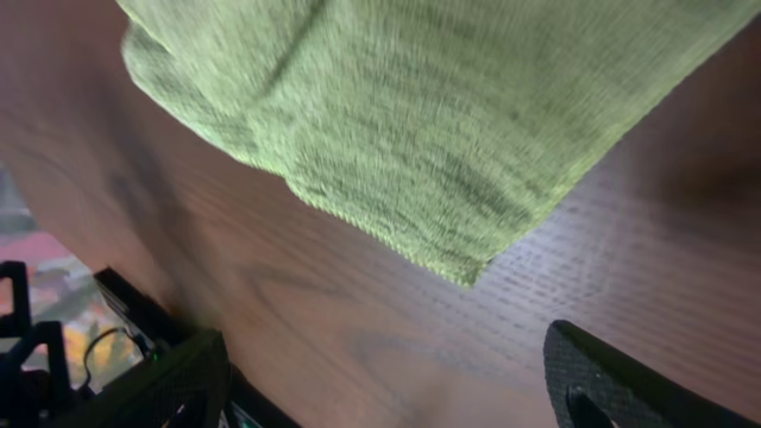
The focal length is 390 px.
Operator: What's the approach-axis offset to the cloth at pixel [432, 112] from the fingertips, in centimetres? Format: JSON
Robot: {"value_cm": 5.1}
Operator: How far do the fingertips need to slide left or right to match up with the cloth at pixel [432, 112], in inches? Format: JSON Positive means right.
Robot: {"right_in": 0.7}
